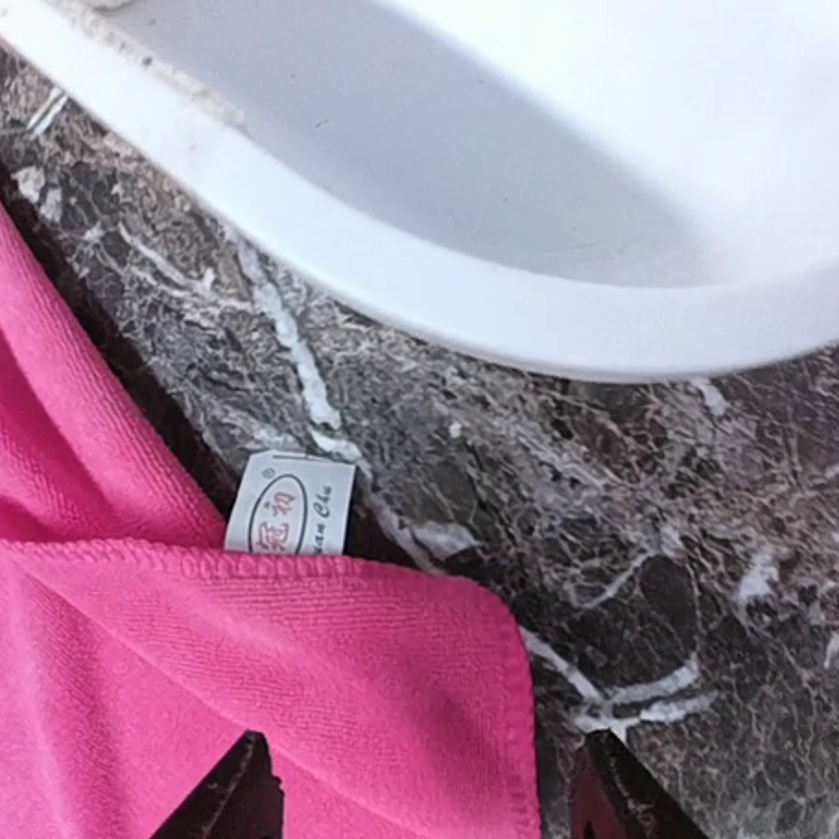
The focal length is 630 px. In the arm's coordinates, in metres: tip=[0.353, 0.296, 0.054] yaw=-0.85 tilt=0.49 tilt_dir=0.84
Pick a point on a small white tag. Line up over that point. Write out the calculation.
Small white tag: at (290, 508)
Spot straight below the gripper: (436, 700)
Gap right in the image: about -0.031 m
Gap up in the image: about 0.041 m
Image right, in the arm's axes = (cos(yaw), sin(yaw)) = (cos(-0.85), sin(-0.85)) = (0.660, -0.751)
Image up, in the arm's axes = (-sin(yaw), cos(yaw)) = (0.751, 0.660)
Move = gap right * image right + gap up * image up = -0.031 * (0.660, -0.751) + 0.041 * (0.751, 0.660) = (0.010, 0.050) m
Target = tip + move = (0.353, 0.296) + (0.010, 0.050) = (0.363, 0.346) m
Length of the move = sqrt(0.010^2 + 0.050^2) = 0.051 m
Already lined up (within 0.02 m)? 0.051 >= 0.02, so no
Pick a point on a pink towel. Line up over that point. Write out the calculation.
Pink towel: at (65, 653)
Spot straight below the gripper: (436, 700)
Gap right in the image: about -0.097 m
Gap up in the image: about 0.000 m
Image right, in the arm's axes = (cos(yaw), sin(yaw)) = (cos(-0.85), sin(-0.85)) = (0.660, -0.751)
Image up, in the arm's axes = (-sin(yaw), cos(yaw)) = (0.751, 0.660)
Move = gap right * image right + gap up * image up = -0.097 * (0.660, -0.751) + 0.000 * (0.751, 0.660) = (-0.064, 0.073) m
Target = tip + move = (0.353, 0.296) + (-0.064, 0.073) = (0.289, 0.369) m
Length of the move = sqrt((-0.064)^2 + 0.073^2) = 0.097 m
Already lined up (within 0.02 m)? 0.097 >= 0.02, so no
